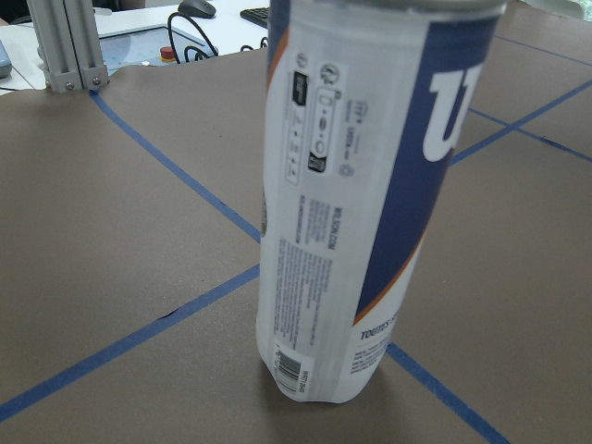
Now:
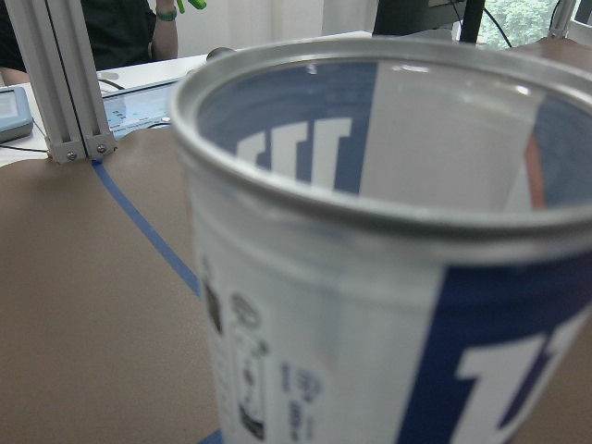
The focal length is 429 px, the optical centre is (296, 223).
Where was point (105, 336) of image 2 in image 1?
[128, 222]
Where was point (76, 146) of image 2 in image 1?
[73, 77]
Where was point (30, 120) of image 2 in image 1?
[8, 62]
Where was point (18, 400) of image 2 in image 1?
[64, 264]
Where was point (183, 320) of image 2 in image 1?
[191, 211]
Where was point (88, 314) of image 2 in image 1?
[110, 207]
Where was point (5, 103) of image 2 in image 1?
out of view
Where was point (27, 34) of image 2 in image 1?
out of view
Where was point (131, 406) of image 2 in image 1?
[158, 267]
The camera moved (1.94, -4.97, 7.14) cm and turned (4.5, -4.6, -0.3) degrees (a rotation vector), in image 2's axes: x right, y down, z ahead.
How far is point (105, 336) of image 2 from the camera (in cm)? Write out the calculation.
Match in image 1: (128, 222)
Lens distortion: small
Without the rotation = (128, 222) rotated by (-4.5, 4.6, 0.3) degrees = (166, 255)
Disparity in y = 255 - 336 = -81 px
Pixels from centre = 255 - 223 = 32 px
Depth = (focal length · move down - pixels from centre · move ahead) / disparity = (429 · (-4.97) - 32 · 7.14) / (-81) = (-2132.13 - 228.48) / (-81) = -2360.61 / (-81) = 29.1 cm
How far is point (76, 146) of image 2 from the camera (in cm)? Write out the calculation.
Match in image 1: (73, 77)
Lens distortion: small
Without the rotation = (73, 77) rotated by (-4.5, 4.6, 0.3) degrees = (120, 117)
Disparity in x = 120 - 76 = 44 px
Pixels from centre = 120 - 296 = -176 px
Depth = (focal length · move right - pixels from centre · move ahead) / disparity = (429 · 1.94 - (-176) · 7.14) / 44 = (832.26 - (-1256.64)) / 44 = 2088.9 / 44 = 47.5 cm
